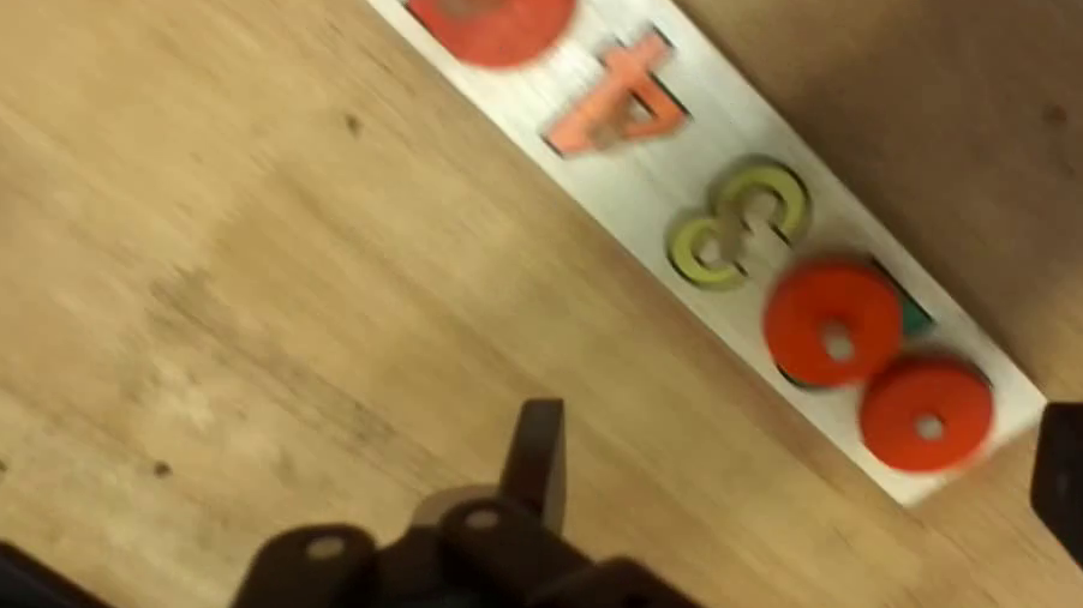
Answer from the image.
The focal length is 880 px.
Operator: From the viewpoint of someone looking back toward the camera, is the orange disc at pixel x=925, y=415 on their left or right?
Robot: left
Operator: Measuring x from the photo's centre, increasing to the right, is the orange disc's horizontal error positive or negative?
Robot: positive
